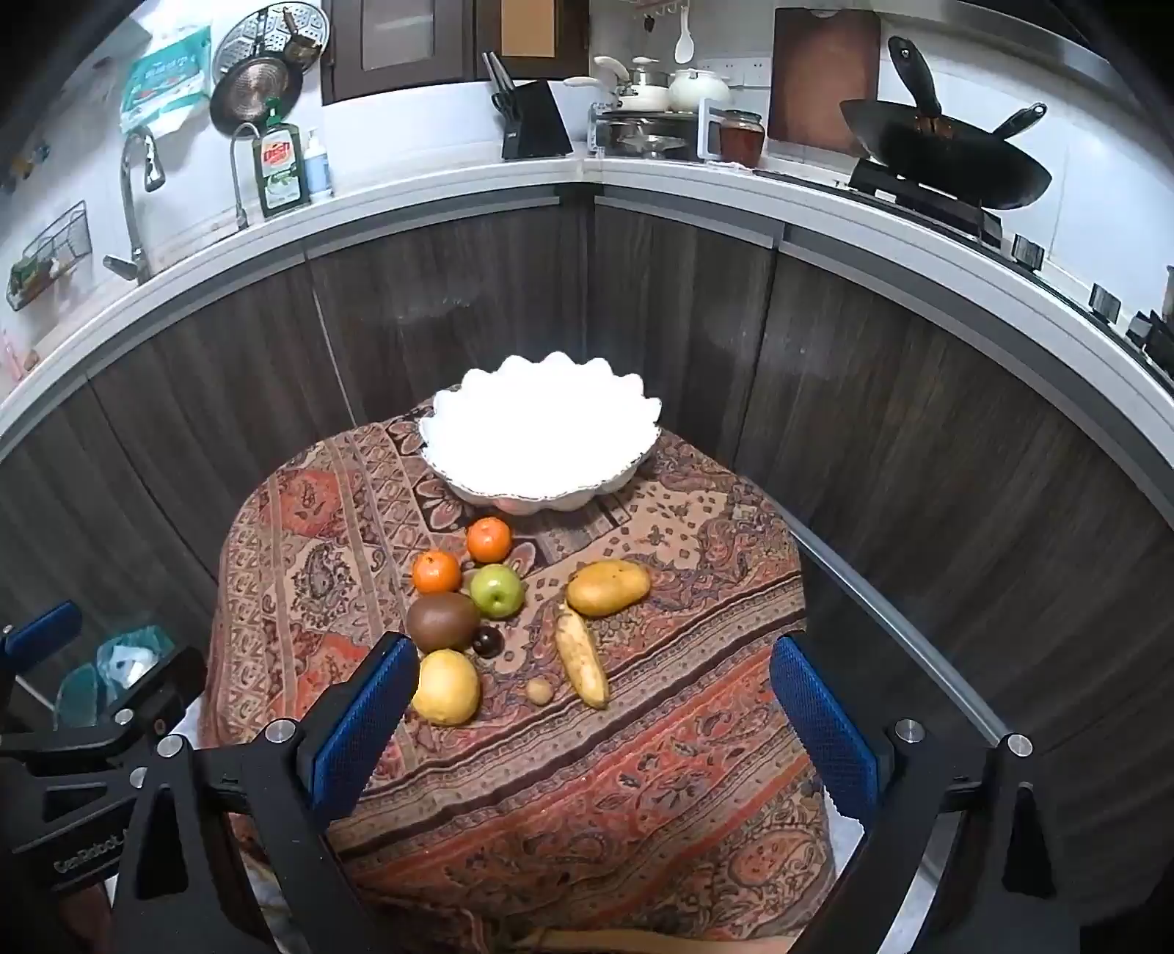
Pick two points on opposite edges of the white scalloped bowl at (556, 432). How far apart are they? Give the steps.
True size ≈ 27.2 cm
Edges: (426, 444), (655, 421)
Size in the image = √((655 - 426)² + (444 - 421)²) = 230 px
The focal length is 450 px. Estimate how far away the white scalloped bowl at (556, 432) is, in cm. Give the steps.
Depth = focal length · true size / size in the image = 450 · 27.2 / 230 = 53.2 cm
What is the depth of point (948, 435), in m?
0.32
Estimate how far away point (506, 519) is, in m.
0.49
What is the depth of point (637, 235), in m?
0.56
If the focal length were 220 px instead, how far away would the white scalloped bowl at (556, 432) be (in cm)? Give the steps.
Depth = focal length · true size / size in the image = 220 · 27.2 / 230 = 26.0 cm
